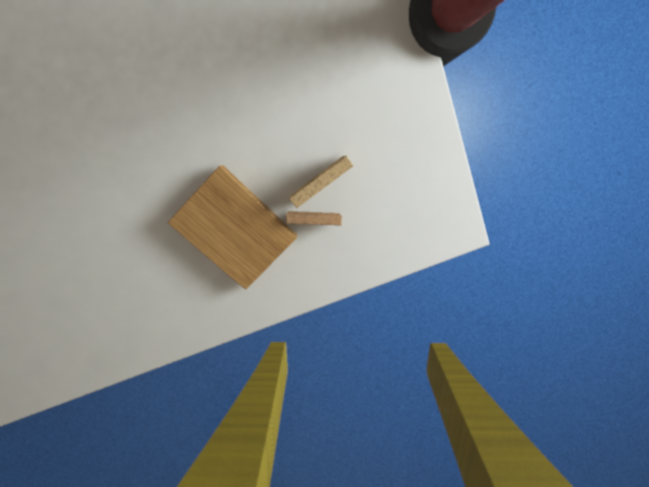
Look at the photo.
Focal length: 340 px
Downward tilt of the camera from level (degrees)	76 deg
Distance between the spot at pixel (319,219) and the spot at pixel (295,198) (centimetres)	3.9cm
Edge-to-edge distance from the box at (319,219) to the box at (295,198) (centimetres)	0.9cm
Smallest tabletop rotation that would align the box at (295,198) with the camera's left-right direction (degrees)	36 deg
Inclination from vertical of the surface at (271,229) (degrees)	90 deg
